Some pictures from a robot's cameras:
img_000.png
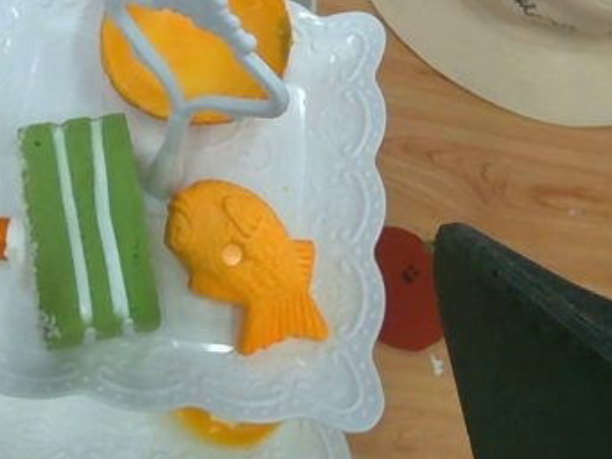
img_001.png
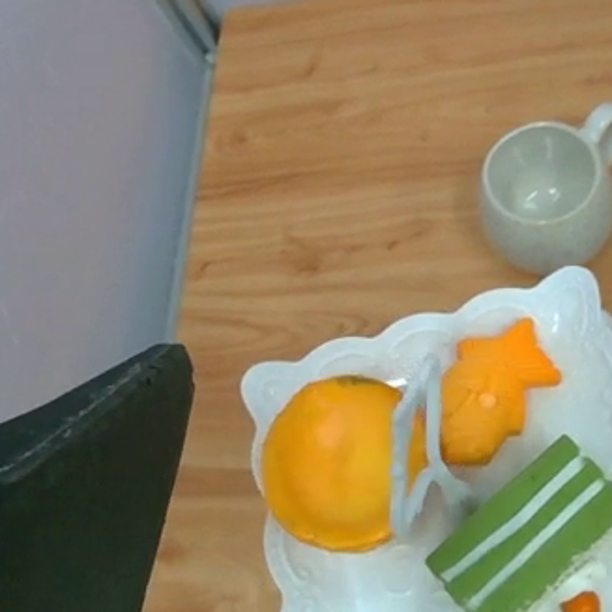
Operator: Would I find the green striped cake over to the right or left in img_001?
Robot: right
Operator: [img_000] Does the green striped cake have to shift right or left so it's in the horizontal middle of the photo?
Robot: right
